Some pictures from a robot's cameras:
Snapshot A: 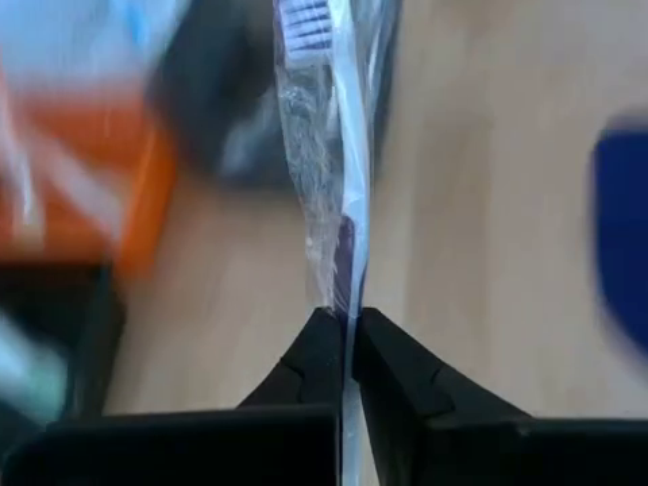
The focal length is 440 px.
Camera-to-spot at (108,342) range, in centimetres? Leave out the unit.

22.9

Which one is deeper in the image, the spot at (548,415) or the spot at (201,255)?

spot at (201,255)

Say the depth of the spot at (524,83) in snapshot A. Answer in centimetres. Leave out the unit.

31.2

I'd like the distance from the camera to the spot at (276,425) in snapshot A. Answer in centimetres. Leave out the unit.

3.6

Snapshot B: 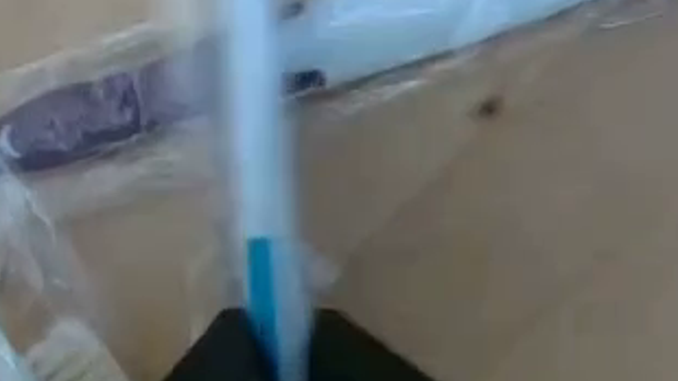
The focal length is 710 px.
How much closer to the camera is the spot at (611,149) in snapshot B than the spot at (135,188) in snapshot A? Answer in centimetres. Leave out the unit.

13.5

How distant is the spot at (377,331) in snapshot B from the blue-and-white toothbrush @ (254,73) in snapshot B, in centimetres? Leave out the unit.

4.4

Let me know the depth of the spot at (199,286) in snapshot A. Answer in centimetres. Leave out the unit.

25.6

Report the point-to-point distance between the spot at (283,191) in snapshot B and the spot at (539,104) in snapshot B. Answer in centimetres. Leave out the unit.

3.9

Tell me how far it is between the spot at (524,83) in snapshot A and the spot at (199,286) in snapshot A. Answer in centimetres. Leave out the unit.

26.2

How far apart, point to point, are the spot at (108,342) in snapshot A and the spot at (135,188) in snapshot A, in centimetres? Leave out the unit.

8.6

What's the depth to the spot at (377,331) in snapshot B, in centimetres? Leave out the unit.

11.2

